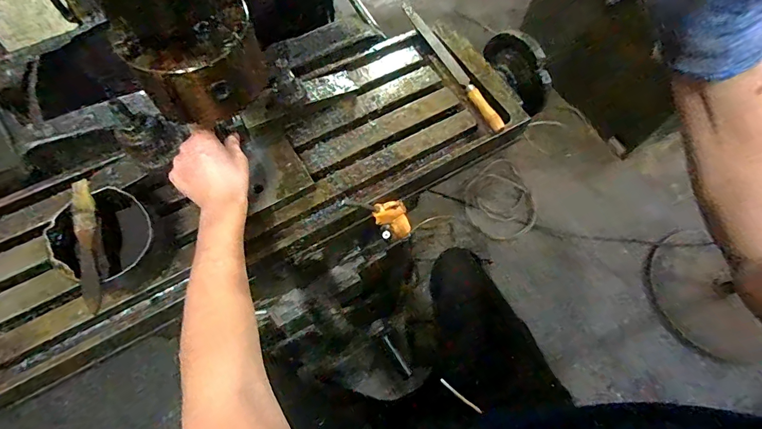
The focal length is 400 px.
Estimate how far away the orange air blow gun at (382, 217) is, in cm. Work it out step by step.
Endpoints: (340, 205), (405, 206)
True size ≈ 9.3 cm
Size in pixels = √((405 − 340)² + (206 − 205)²) = 65 px
Distance = focal length × true size / size in pixels = 400 × 9.3 / 65 = 57.2 cm
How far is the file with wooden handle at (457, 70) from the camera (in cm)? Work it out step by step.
Endpoints: (402, 5), (501, 130)
True size ≈ 24.5 cm
Size in pixels = √((501 − 402)² + (130 − 5)²) = 159 px
Distance = focal length × true size / size in pixels = 400 × 24.5 / 159 = 61.6 cm
